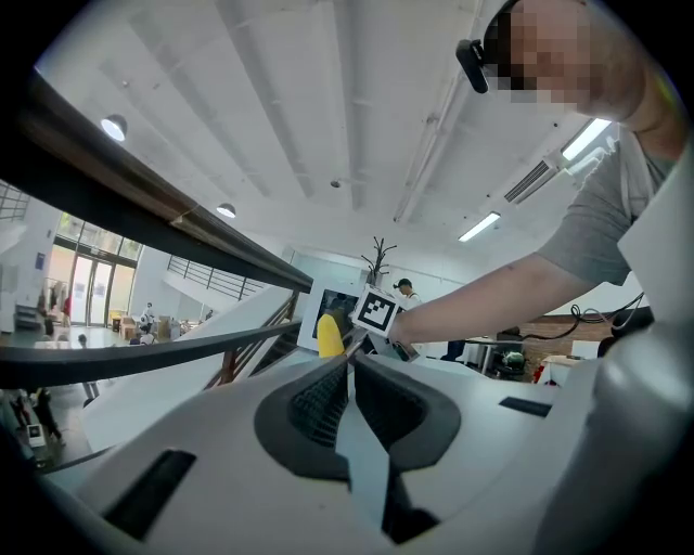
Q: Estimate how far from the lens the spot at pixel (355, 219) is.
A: The depth is 15 ft.
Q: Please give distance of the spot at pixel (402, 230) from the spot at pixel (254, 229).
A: Roughly 15 ft.
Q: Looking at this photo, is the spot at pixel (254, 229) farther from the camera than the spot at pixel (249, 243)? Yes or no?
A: Yes
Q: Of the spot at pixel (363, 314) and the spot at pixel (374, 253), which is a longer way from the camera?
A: The spot at pixel (374, 253), it's more distant.
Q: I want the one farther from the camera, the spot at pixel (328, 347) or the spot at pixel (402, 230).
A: The more distant is the spot at pixel (402, 230).
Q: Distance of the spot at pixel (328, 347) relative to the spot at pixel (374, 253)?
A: About 13 ft, straight-line.
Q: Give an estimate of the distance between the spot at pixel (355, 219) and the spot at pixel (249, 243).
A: I get 14 ft.
